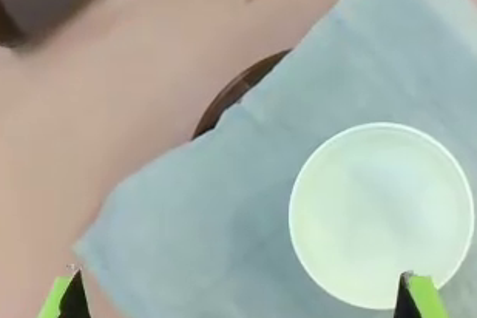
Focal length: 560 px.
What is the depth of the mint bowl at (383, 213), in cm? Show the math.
Physical span ≈ 11.4 cm
Edge pixels: (295, 251), (466, 177)
Span in the image = √((466 - 295)² + (251 - 177)²) = 186 px
Depth = focal length × physical span / span in the image = 560 × 11.4 / 186 = 34.3 cm
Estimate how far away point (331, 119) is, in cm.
39.1
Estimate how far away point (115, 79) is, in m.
0.457
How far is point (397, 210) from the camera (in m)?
0.336
